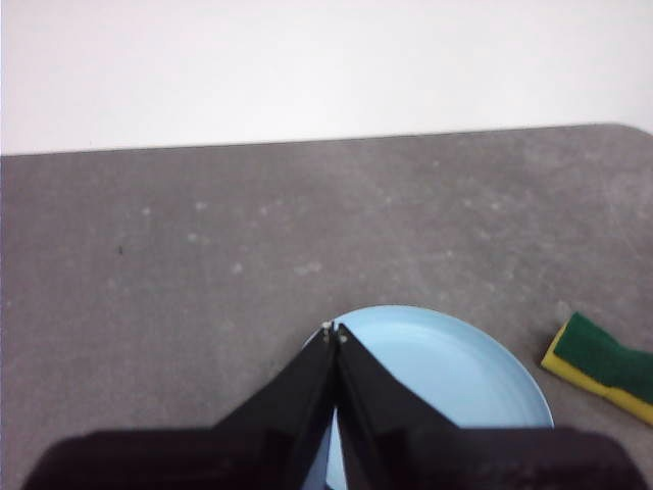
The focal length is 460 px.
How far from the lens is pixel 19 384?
1.199 ft

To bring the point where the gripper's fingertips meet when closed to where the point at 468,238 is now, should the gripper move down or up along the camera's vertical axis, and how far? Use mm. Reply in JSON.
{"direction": "up", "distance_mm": 37}

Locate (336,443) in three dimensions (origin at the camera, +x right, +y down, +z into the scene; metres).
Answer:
(0.001, 0.147, 0.346)

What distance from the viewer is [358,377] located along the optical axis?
9.7 centimetres

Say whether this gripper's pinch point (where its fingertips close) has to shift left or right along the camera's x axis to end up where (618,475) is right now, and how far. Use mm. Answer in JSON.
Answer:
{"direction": "right", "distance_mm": 32}

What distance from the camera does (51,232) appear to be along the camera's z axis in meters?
0.537

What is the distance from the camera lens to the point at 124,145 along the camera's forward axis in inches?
29.16

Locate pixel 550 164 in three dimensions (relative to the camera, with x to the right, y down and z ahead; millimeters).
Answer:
(388, -145, 835)

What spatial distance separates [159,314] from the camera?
1.449 ft

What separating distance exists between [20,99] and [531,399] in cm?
74.4

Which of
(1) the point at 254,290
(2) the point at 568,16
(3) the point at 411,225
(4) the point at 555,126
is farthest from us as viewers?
(4) the point at 555,126

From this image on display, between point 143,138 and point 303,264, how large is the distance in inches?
15.60

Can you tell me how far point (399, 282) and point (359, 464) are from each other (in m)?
0.435

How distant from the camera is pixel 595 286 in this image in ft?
1.785

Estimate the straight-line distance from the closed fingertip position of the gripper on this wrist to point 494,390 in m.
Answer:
0.311

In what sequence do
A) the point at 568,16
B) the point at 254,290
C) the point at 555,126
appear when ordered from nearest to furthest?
the point at 254,290, the point at 568,16, the point at 555,126

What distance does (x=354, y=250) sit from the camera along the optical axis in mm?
561

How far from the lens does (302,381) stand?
3.75 inches

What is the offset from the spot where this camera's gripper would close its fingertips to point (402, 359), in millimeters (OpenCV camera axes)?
(61, 76, 283)

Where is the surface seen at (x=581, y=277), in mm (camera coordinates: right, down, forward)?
(295, 38, 557)

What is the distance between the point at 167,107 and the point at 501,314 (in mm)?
579

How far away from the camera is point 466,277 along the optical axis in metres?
0.537

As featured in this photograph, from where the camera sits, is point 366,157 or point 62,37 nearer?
point 62,37

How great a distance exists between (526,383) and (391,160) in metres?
0.484

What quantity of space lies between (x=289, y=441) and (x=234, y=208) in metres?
0.566

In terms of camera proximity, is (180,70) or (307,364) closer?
(307,364)
